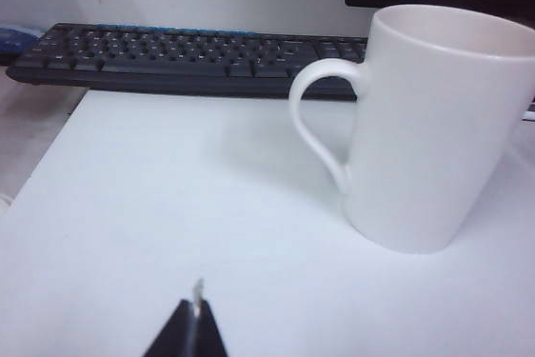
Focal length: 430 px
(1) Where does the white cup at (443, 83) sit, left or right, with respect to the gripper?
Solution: right
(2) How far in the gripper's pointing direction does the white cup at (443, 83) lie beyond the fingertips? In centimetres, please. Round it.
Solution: 12 cm
